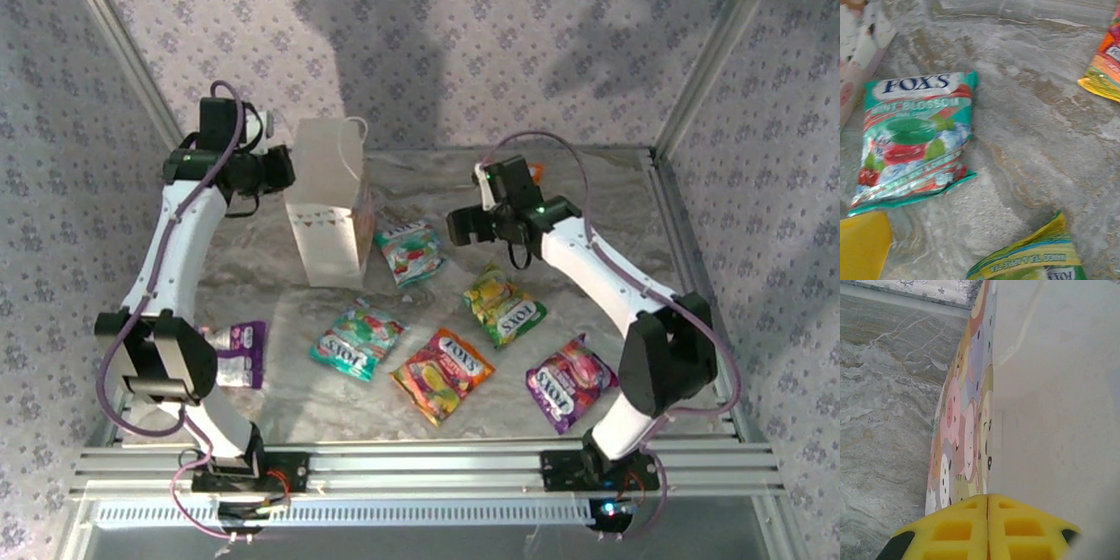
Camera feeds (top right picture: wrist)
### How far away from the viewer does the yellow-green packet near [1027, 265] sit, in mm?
211 mm

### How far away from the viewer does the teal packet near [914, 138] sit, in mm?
248 mm

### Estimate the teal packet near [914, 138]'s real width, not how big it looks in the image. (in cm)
11.1 cm

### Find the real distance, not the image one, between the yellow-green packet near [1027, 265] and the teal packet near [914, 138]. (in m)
0.160 m

